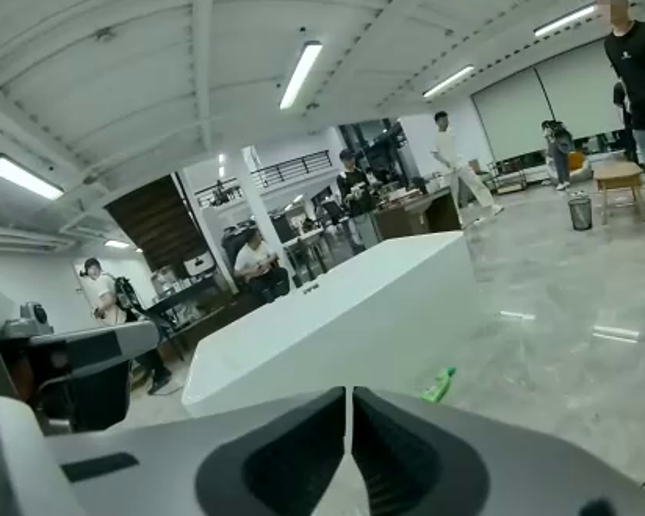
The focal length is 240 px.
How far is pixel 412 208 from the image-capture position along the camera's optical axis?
6.950 feet

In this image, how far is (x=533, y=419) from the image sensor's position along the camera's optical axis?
54.6 centimetres

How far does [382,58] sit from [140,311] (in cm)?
496.1

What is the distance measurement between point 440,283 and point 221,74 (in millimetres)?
3157

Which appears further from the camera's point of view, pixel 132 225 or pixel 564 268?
pixel 132 225

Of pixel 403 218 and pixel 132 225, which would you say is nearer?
pixel 403 218

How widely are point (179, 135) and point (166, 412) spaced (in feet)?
11.751

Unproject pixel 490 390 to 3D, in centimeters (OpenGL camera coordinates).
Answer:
(71.2, -56.5, -77.2)

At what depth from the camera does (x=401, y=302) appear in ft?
3.083

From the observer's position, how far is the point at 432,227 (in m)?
2.606

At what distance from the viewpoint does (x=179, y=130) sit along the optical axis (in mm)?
2768

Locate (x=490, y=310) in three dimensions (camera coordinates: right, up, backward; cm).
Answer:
(106.9, -32.7, -126.3)

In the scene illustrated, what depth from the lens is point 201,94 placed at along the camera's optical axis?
89.42 inches

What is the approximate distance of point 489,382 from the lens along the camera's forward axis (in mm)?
811

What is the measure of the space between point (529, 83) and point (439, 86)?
218.1 centimetres

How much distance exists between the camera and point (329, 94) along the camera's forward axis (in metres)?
3.448

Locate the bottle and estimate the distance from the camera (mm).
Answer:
(440, 387), 896 mm

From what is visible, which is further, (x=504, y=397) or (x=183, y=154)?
(x=183, y=154)
